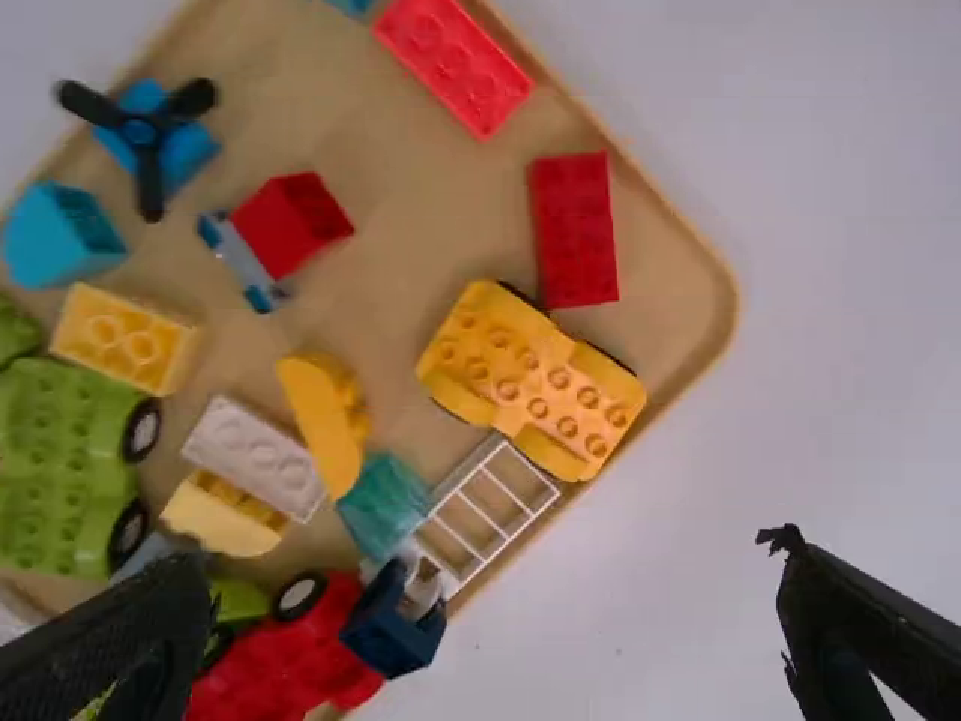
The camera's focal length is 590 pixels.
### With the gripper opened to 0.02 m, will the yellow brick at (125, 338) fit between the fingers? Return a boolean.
False

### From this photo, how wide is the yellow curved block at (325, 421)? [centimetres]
~3.0 cm

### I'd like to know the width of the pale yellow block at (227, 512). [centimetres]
~2.6 cm

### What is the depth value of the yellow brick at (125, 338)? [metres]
~0.241 m

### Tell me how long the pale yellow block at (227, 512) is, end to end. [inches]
~1.9 in

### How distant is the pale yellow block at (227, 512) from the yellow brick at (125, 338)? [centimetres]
~8.4 cm

